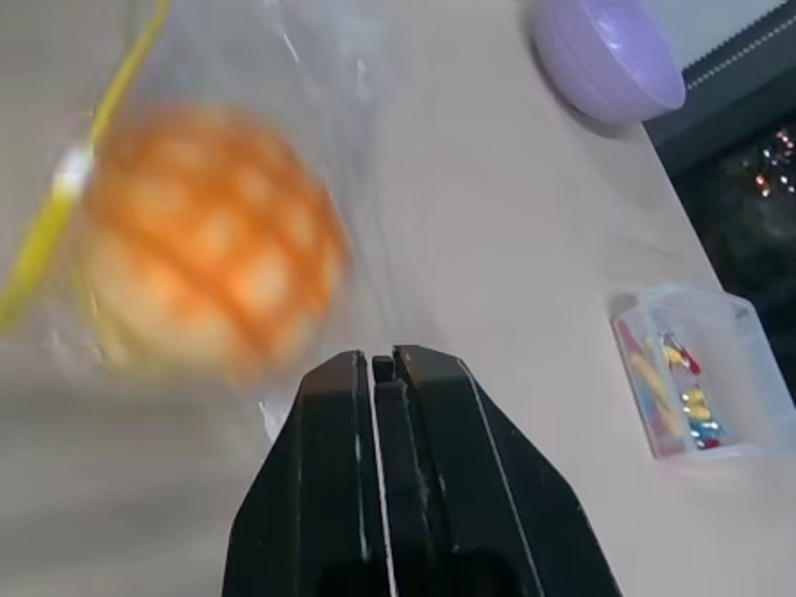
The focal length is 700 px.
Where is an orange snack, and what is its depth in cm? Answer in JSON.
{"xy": [217, 252], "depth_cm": 18.9}
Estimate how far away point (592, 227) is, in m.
0.440
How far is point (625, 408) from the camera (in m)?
0.375
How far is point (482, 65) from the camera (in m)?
0.436
